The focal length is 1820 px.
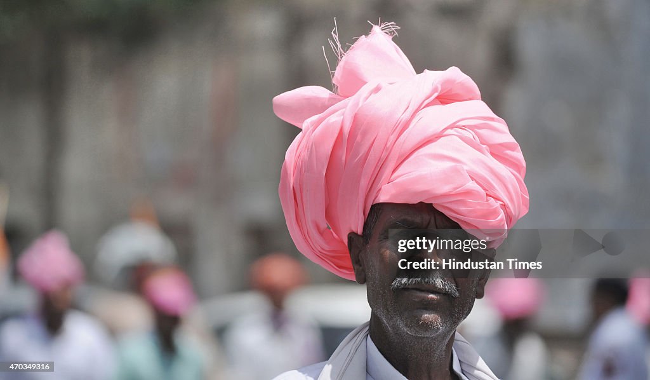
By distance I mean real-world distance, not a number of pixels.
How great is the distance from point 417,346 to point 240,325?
36.7 ft

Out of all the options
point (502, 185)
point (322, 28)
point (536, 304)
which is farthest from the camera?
point (322, 28)

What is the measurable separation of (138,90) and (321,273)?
433 centimetres

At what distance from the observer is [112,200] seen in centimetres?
2660

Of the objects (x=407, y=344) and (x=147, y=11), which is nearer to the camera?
(x=407, y=344)

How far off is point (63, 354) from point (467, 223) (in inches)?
340

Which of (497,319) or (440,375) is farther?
(497,319)

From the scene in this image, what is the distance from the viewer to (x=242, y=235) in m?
25.6

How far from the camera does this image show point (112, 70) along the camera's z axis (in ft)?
89.4

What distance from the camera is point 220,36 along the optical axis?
87.4 ft

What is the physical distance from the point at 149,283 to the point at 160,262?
5.58 metres

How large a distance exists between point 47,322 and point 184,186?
12.7 m

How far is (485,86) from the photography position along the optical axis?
2379 centimetres

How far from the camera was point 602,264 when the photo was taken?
26.8ft

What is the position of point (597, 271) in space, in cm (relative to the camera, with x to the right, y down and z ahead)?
(143, 43, 956)

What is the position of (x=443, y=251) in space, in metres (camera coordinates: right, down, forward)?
(0.32, 0.16, 4.87)

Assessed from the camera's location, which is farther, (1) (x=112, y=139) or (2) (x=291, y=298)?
(1) (x=112, y=139)

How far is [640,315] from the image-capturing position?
13750mm

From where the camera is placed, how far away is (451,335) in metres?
5.13

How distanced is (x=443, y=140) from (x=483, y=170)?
0.14m

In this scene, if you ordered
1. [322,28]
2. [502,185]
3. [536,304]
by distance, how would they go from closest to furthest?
[502,185], [536,304], [322,28]

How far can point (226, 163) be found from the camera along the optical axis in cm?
2606

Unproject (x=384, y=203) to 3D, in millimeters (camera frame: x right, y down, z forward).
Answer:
(164, 36, 5022)
